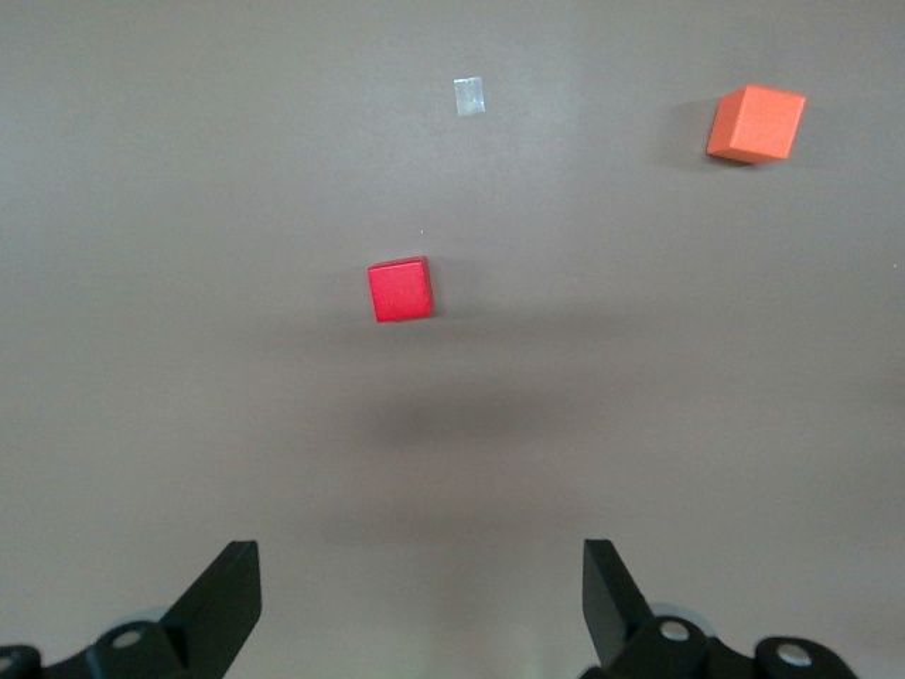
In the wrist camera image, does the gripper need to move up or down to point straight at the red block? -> Up.
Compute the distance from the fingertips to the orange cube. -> 44.8 cm.
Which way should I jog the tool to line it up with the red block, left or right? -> Left.
